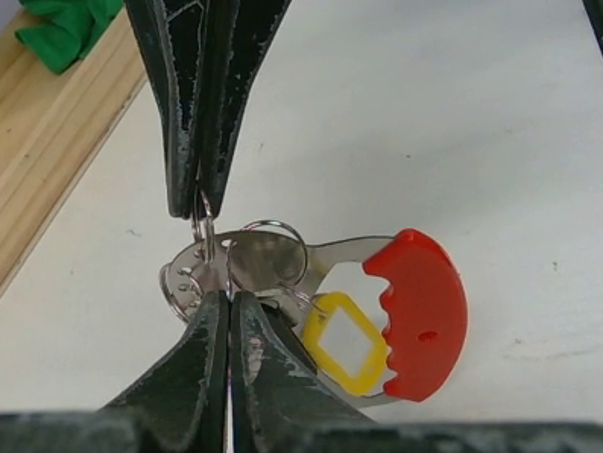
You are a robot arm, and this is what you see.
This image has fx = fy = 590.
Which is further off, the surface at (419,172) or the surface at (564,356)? The surface at (419,172)
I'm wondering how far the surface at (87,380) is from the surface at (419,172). 236 mm
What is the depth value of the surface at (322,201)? 356 mm
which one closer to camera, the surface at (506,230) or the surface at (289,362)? The surface at (289,362)
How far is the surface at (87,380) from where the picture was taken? 358 mm
